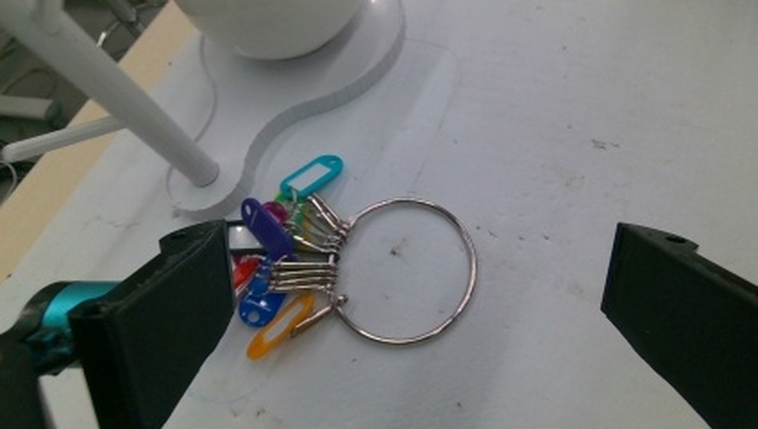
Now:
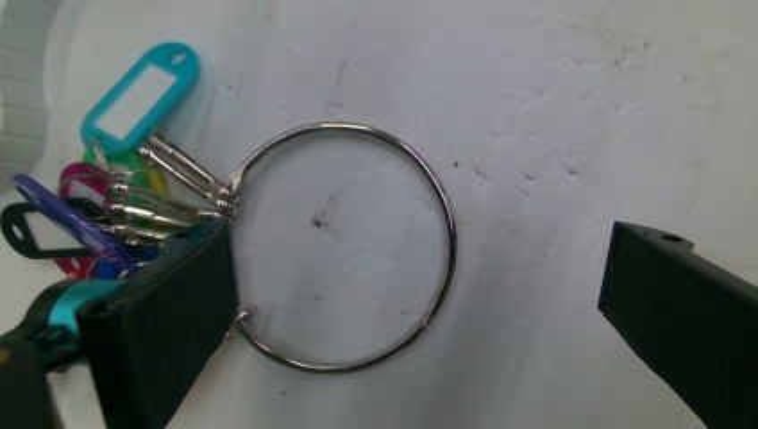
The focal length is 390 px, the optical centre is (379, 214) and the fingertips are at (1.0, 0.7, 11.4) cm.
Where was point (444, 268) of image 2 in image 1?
[468, 285]
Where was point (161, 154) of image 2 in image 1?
[317, 201]
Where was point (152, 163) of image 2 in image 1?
[309, 207]
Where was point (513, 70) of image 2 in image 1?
[511, 183]
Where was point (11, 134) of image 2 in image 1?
[239, 187]
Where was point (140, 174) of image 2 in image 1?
[299, 214]
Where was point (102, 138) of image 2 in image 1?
[291, 189]
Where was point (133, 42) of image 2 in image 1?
[309, 153]
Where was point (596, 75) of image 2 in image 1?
[556, 189]
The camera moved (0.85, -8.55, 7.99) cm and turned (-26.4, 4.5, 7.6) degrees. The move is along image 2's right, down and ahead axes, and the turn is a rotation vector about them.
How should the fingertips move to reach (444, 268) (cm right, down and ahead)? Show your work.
In image 1: (468, 285)
Lens distortion: small
Corrected for the turn = (468, 285) rotated by (26.4, -4.5, -7.6) degrees = (434, 91)
Parallax in y = 91 - 268 = -177 px
Pixels from centre = 91 - 214 = -123 px
Depth = (focal length * move down - pixels from centre * move ahead) / parallax = (390 * (-8.55) - (-123) * 7.99) / (-177) = (-3334.5 - (-982.77)) / (-177) = -2351.73 / (-177) = 13.3 cm
Right of the camera = (x - centre x) * depth / focal length = (444 - 379) * 13.3 / 390 = 2.2 cm
Down from the camera = (y - centre y) * depth / focal length = (268 - 214) * 13.3 / 390 = 1.8 cm
From the fingertips = (right, down, depth) - fingertips = (2.2, 1.8, 13.3) - (1.0, 0.7, 11.4) = (1.2, 1.1, 1.9) cm
Between the fingers? no
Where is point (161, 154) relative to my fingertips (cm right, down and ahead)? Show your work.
In image 1: (317, 201)
Lens distortion: small
Corrected for the turn = (317, 201) rotated by (26.4, -4.5, -7.6) degrees = (260, 15)
Parallax in y = 15 - 154 = -139 px
Pixels from centre = 15 - 214 = -199 px
Depth = (focal length * move down - pixels from centre * move ahead) / parallax = (390 * (-8.55) - (-199) * 7.99) / (-139) = (-3334.5 - (-1590.01)) / (-139) = -1744.49 / (-139) = 12.6 cm
Right of the camera = (x - centre x) * depth / focal length = (161 - 379) * 12.6 / 390 = -7.0 cm
Down from the camera = (y - centre y) * depth / focal length = (154 - 214) * 12.6 / 390 = -1.9 cm
From the fingertips = (right, down, depth) - fingertips = (-7.0, -1.9, 12.6) - (1.0, 0.7, 11.4) = (-8.0, -2.6, 1.2) cm
Between the fingers? no
